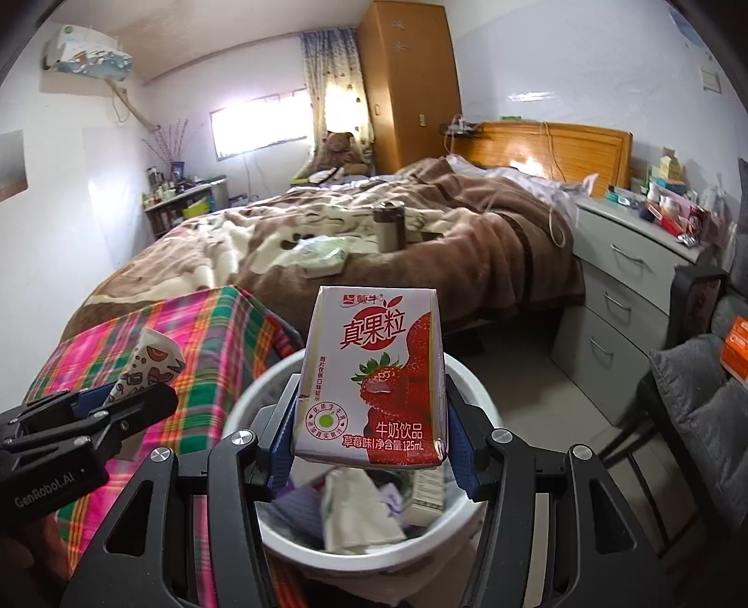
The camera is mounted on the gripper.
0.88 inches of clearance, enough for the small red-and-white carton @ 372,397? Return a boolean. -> False
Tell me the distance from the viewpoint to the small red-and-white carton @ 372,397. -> 3.8 inches
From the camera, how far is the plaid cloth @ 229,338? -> 15.0 inches
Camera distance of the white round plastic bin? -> 11.0 inches
